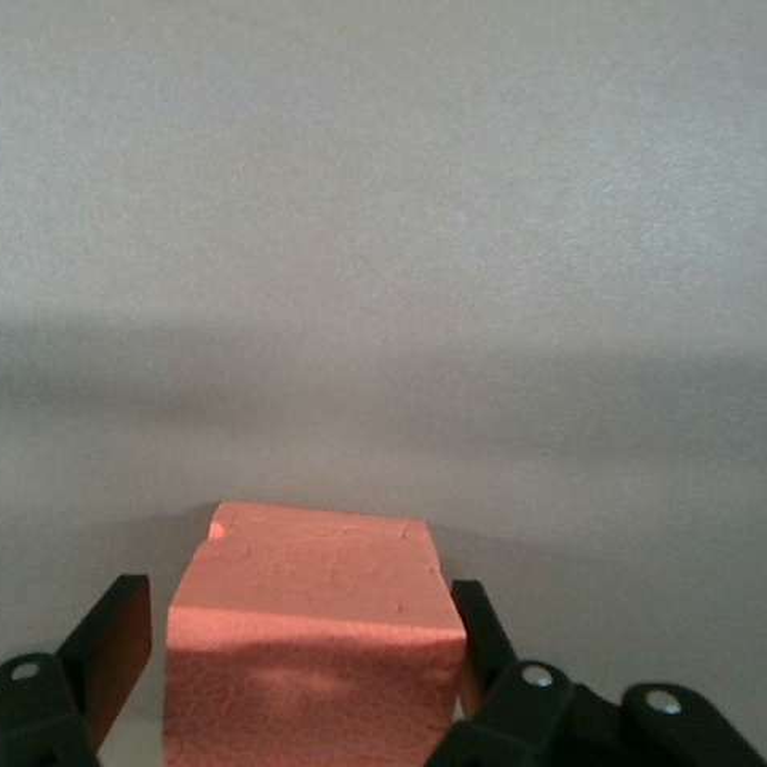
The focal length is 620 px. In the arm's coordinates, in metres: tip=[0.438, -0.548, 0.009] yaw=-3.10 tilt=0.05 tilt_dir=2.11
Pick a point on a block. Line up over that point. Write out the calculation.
Block: pixel (318, 635)
Spot straight below the gripper: (300, 624)
Offset right in the picture ≈ 0.006 m
Offset up in the picture ≈ 0.021 m
Picture right, in the arm's axes = (cos(yaw), sin(yaw)) = (cos(-3.10), sin(-3.10)) = (-0.999, -0.042)
Picture up, in the arm's axes = (-sin(yaw), cos(yaw)) = (0.042, -0.999)
Move = offset right × picture right + offset up × picture up = 0.006 × (-0.999, -0.042) + 0.021 × (0.042, -0.999) = (-0.005, -0.021) m
Goal = tip + move = (0.438, -0.548) + (-0.005, -0.021) = (0.433, -0.569) m
Distance to move = √((-0.005)² + (-0.021)²) = 0.022 m
Lined up before the move (within 0.02 m)? 0.022 ≥ 0.02, so no
